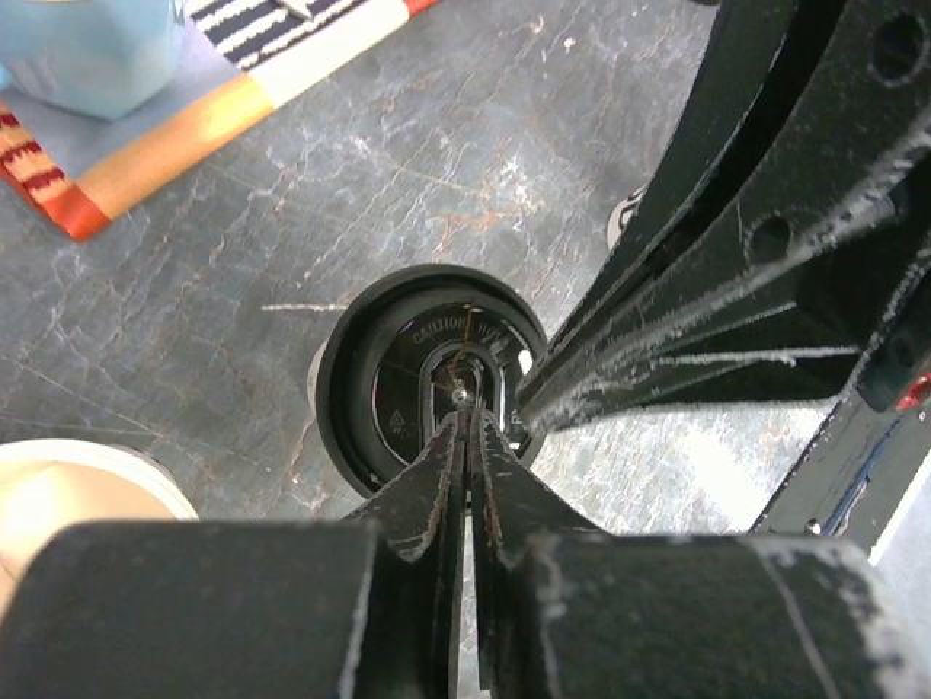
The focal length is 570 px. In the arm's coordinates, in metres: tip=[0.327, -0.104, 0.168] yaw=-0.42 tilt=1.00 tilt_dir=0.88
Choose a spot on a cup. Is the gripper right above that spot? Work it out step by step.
Cup: at (89, 57)
Going straight down, the gripper lands at: (351, 407)
Gap right in the image ~ -0.104 m
Gap up in the image ~ 0.121 m
Image right, in the arm's axes = (cos(yaw), sin(yaw)) = (cos(-0.42), sin(-0.42)) = (0.913, -0.408)
Image up, in the arm's axes = (-sin(yaw), cos(yaw)) = (0.408, 0.913)
Move = gap right * image right + gap up * image up = -0.104 * (0.913, -0.408) + 0.121 * (0.408, 0.913) = (-0.046, 0.153) m
New position = tip + move = (0.327, -0.104) + (-0.046, 0.153) = (0.281, 0.049) m
Length of the move = sqrt((-0.046)**2 + 0.153**2) = 0.160 m
Lined up (within 0.02 m)? 0.160 >= 0.02, so no
